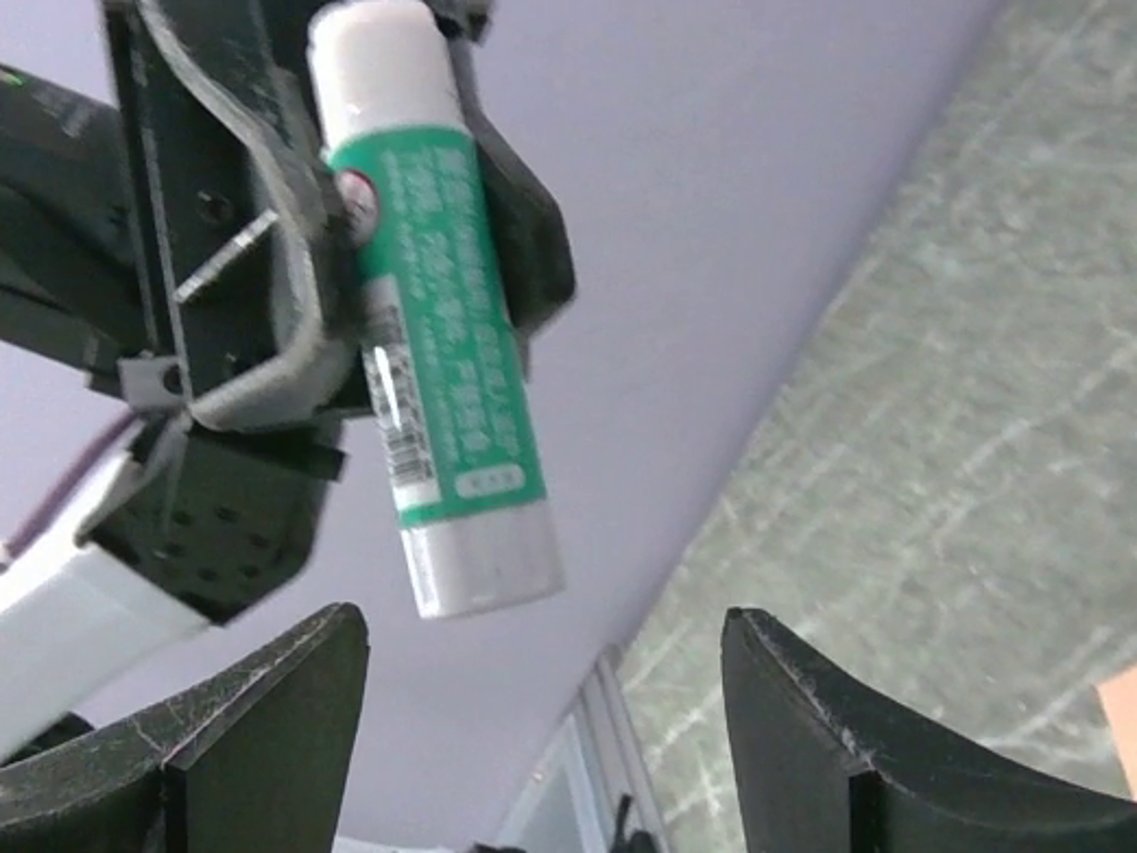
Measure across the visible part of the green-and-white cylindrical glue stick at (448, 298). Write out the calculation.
Actual size ≈ 1.7 cm
Edges: (365, 316), (502, 288)
Size in the image = √((502 − 365)² + (316 − 288)²) = 140 px
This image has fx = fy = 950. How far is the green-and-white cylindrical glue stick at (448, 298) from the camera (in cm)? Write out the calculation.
Distance from the camera = focal length × actual size ÷ size in the image = 950 × 1.7 ÷ 140 = 11.5 cm
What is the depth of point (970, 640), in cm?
45.3
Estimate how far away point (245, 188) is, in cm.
17.4
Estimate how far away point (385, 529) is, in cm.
74.3
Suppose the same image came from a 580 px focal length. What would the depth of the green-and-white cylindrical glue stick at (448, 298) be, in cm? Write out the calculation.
Distance from the camera = focal length × actual size ÷ size in the image = 580 × 1.7 ÷ 140 = 7.0 cm
